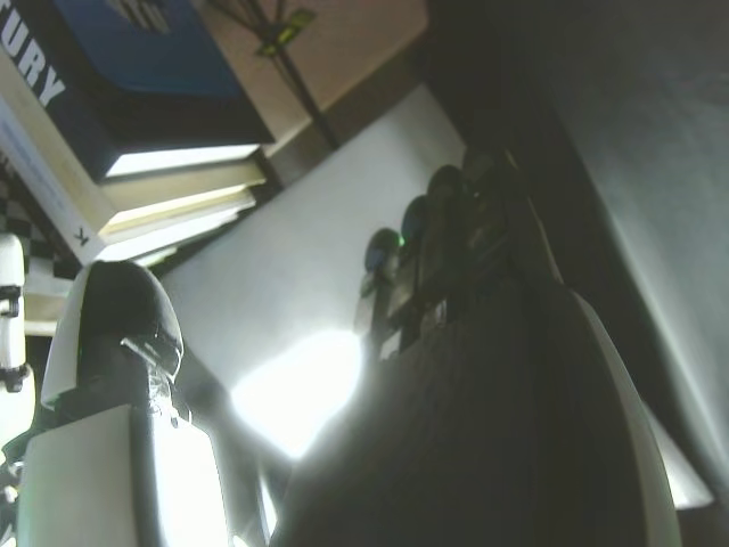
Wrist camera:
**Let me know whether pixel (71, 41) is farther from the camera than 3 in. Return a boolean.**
true

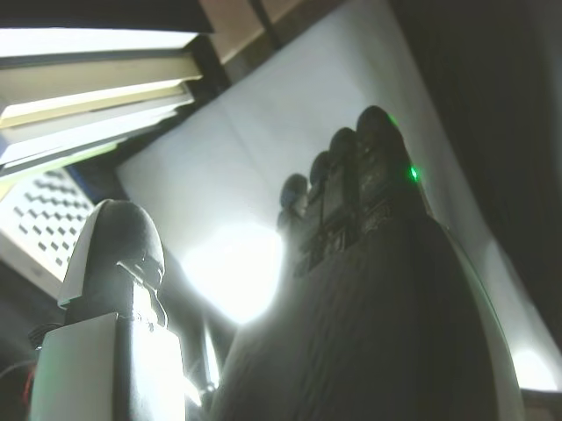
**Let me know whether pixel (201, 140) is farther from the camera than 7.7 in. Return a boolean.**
true

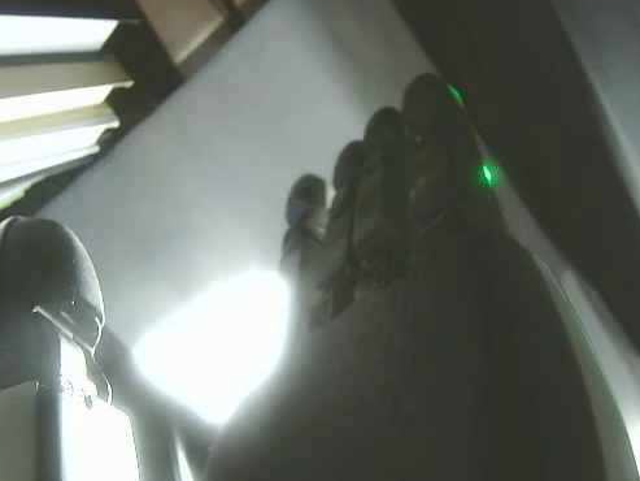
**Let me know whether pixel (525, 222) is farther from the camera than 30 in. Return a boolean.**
false

